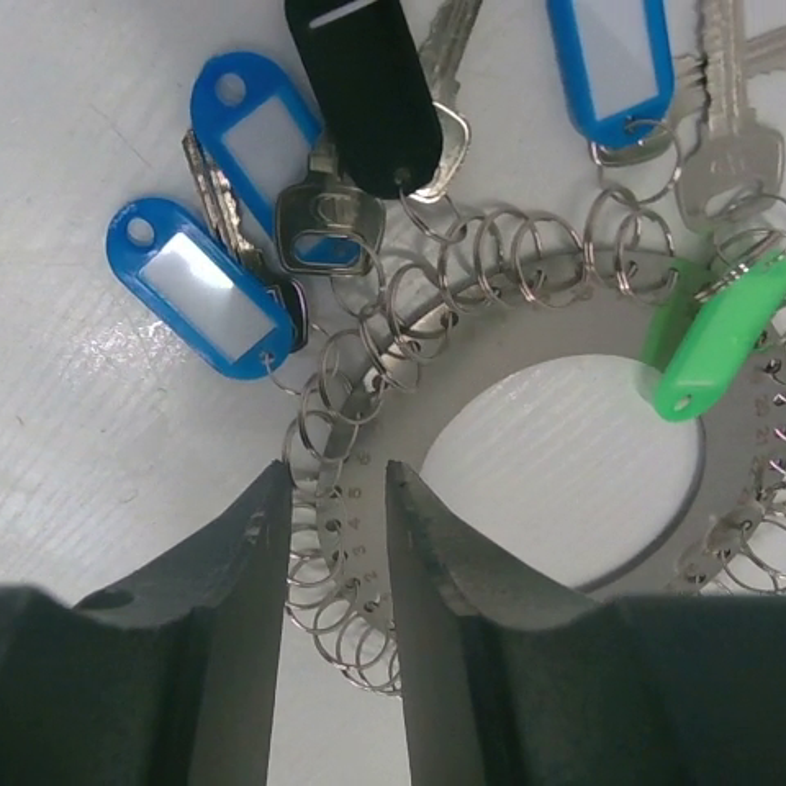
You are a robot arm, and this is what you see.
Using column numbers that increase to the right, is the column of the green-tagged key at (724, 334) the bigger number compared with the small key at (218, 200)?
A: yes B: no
A: yes
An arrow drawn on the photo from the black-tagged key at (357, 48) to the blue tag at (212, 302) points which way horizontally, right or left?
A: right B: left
B: left
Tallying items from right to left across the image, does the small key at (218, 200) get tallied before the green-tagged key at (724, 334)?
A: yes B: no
B: no
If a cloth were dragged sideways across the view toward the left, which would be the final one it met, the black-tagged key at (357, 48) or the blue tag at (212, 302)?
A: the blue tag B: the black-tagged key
A: the blue tag
